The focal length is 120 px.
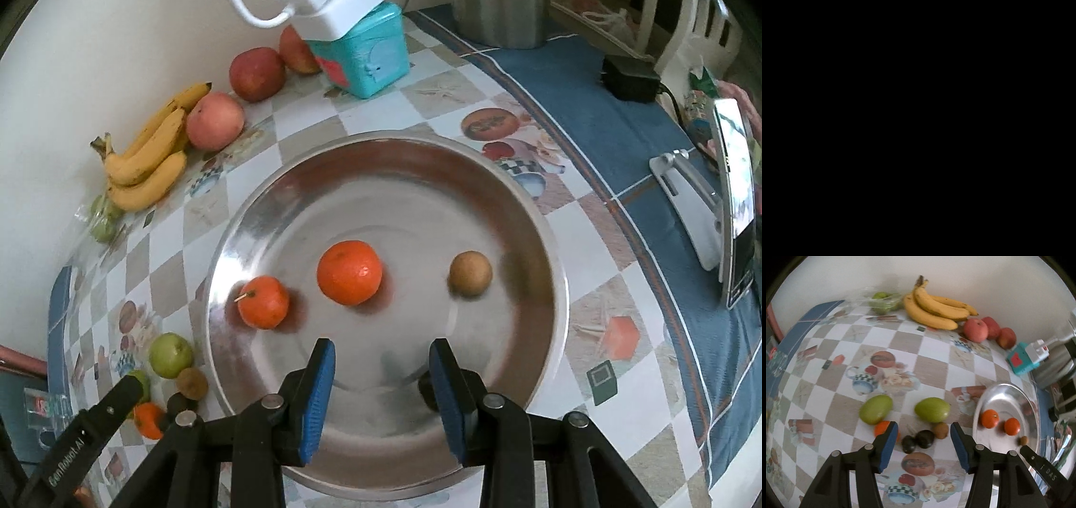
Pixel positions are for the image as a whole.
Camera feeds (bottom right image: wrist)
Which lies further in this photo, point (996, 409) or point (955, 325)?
point (955, 325)

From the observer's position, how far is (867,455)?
0.211 feet

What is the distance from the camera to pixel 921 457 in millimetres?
165

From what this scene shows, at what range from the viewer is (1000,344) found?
0.315 m

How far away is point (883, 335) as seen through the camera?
9.45 inches

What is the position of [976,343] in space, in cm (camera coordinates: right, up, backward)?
(14.9, 14.0, -29.2)

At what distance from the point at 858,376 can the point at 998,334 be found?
403mm

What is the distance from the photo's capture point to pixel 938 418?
167 millimetres

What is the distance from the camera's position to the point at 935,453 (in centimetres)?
17.1

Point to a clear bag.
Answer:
(884, 302)

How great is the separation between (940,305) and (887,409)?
26.6 cm

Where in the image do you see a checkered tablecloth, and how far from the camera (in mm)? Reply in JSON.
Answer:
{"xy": [931, 364], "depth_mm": 229}

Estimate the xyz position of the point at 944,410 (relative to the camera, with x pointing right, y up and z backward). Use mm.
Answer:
(31, -25, -168)

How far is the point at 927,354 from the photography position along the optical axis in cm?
23.7

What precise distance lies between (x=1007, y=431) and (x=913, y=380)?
0.215m

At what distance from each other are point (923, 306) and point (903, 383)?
0.211 metres

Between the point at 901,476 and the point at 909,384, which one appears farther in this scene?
the point at 909,384

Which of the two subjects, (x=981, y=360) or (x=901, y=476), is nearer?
(x=901, y=476)

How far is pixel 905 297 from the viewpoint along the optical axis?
245mm
